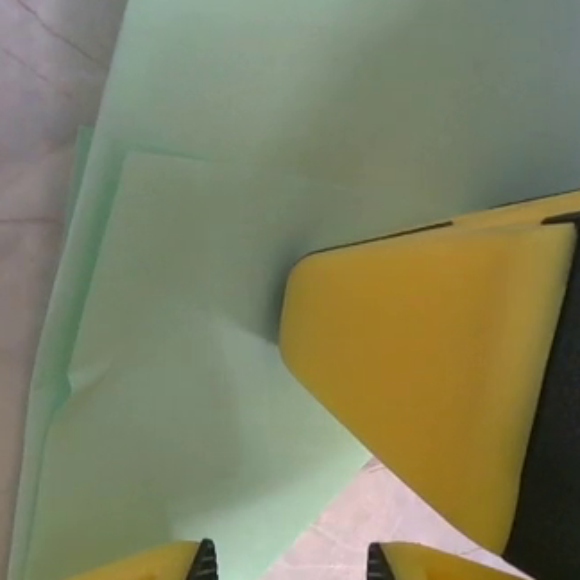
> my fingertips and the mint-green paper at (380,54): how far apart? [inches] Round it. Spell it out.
Three inches.
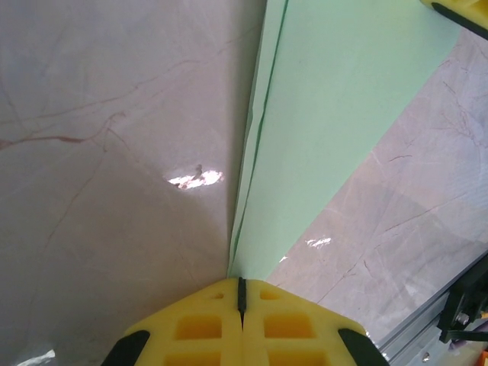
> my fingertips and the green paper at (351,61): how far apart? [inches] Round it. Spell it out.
Three inches.
